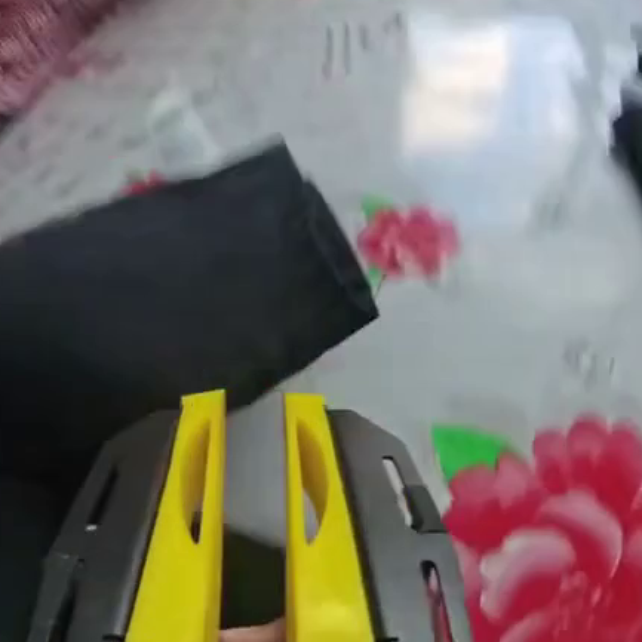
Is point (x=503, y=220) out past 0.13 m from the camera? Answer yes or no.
Yes.
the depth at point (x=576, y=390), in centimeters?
I'd estimate 22.7 cm.
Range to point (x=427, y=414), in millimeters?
Point (x=427, y=414) sits about 237 mm away.
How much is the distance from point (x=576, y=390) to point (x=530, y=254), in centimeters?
The distance is about 10.1 cm.
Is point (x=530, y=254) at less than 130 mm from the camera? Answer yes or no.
No.
